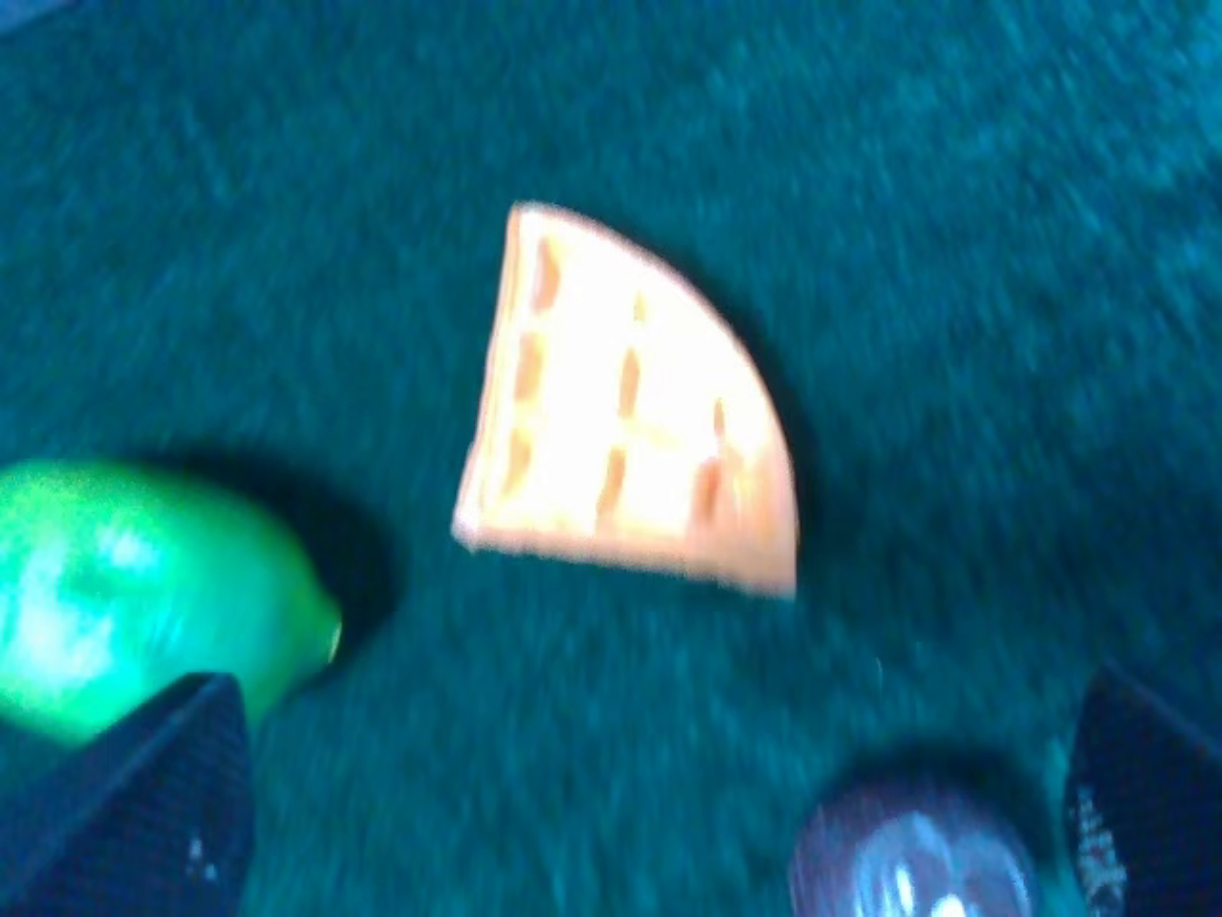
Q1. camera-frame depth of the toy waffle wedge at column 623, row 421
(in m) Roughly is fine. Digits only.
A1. 0.28

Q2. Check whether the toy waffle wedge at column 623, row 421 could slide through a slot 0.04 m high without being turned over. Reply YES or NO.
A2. YES.

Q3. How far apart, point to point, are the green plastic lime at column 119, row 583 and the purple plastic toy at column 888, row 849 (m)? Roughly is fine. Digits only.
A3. 0.18

